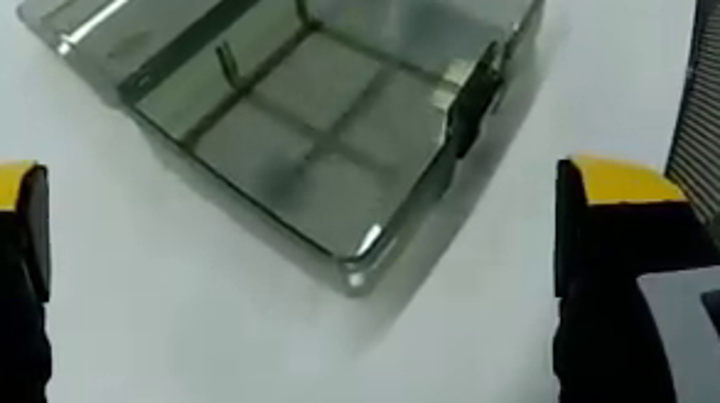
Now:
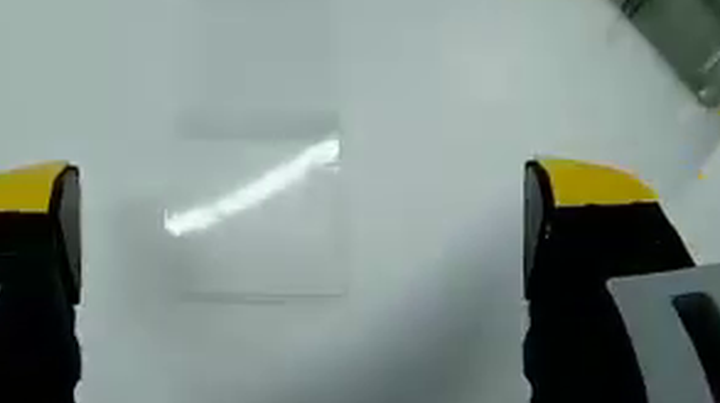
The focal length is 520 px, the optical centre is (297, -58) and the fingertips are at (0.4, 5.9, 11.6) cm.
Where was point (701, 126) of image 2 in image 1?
[356, 319]
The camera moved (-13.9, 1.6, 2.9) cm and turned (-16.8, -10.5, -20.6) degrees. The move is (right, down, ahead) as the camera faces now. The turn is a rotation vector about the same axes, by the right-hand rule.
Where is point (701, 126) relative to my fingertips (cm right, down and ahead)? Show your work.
In image 1: (356, 319)
Lens distortion: too large to triangulate
Depth by eye ≈ 14.3 cm
Right of the camera ≈ 15.3 cm
Down from the camera ≈ 7.0 cm
From the fingertips = (right, down, depth) - fingertips = (15.3, 7.0, 14.3) - (0.4, 5.9, 11.6) = (14.9, 1.1, 2.7) cm
Between the fingers? no
